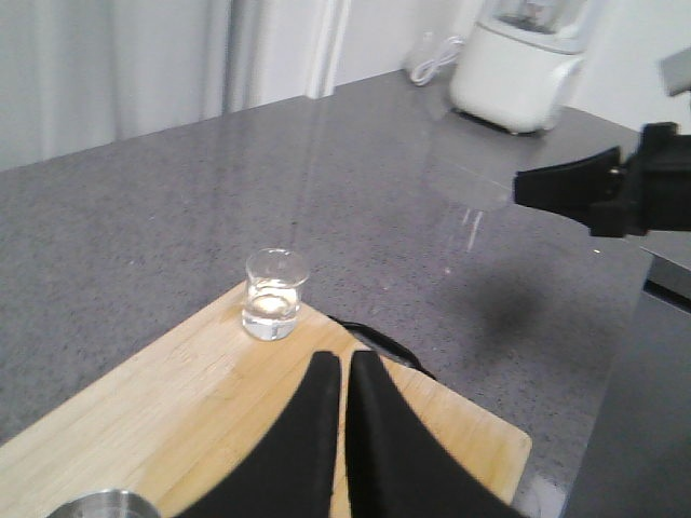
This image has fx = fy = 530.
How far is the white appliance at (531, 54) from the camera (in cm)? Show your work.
Physical span ≈ 19.8 cm
Opposite edges: (474, 30), (575, 73)
Apparent span = √((575 - 474)² + (73 - 30)²) = 110 px
Distance = focal length × physical span / apparent span = 530 × 19.8 / 110 = 95.4 cm
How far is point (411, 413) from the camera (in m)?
0.088
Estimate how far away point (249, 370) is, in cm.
40.6
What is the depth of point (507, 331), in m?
0.535
